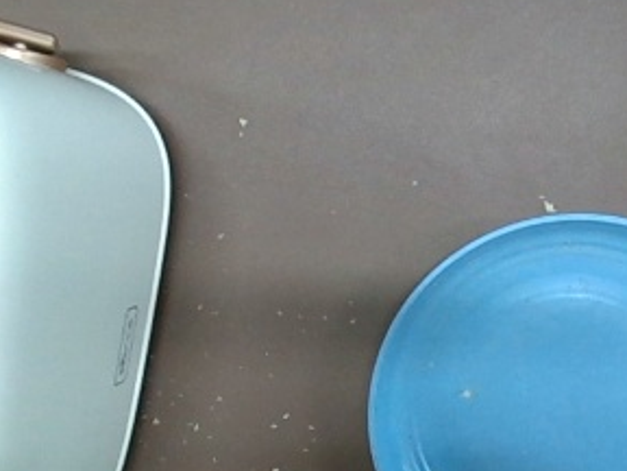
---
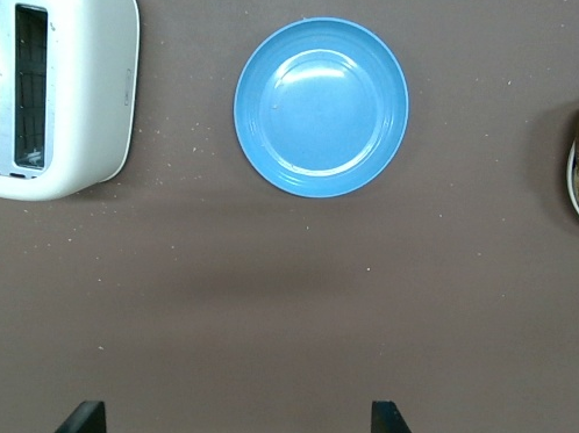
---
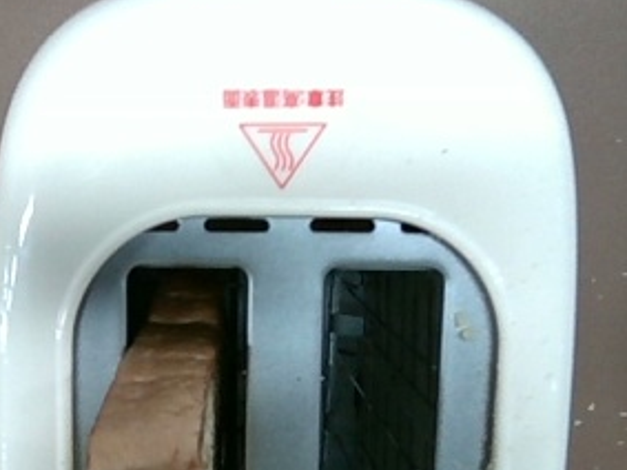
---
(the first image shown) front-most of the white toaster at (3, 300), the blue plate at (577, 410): white toaster
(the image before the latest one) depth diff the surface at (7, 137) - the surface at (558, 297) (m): -0.25
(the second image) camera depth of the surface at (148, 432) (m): 0.64
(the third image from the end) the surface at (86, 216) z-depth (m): 0.34
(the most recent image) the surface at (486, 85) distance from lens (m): 0.18
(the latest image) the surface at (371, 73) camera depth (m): 0.18
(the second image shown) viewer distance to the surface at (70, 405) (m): 0.62
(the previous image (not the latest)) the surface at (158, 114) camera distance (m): 0.53
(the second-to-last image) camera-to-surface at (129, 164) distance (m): 0.54
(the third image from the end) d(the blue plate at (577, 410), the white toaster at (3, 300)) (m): 0.27
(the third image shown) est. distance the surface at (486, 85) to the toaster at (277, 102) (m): 0.04
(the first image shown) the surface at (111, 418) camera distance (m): 0.40
